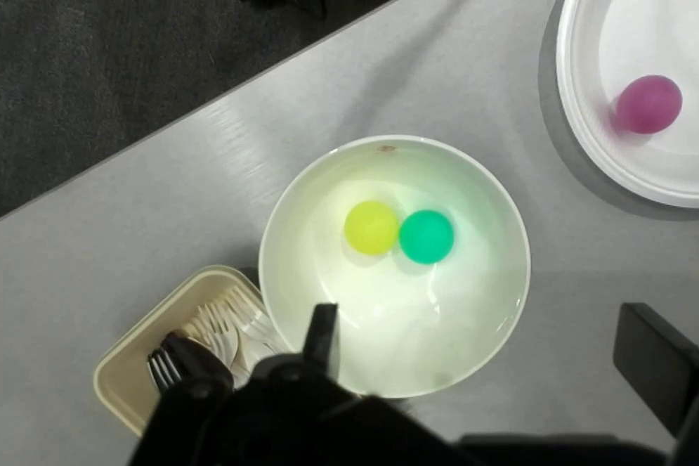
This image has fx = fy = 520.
Can you tell whether the yellow ball seen at (371, 227) is broader than 20 millimeters? Yes or no? Yes.
I need the width of the green ball seen at (426, 237). (in millimetres) Number only. 39
I'd like to know the distance between the yellow ball seen at (371, 227) and the white bowl seen at (402, 317). (in millimetres) Number only. 80
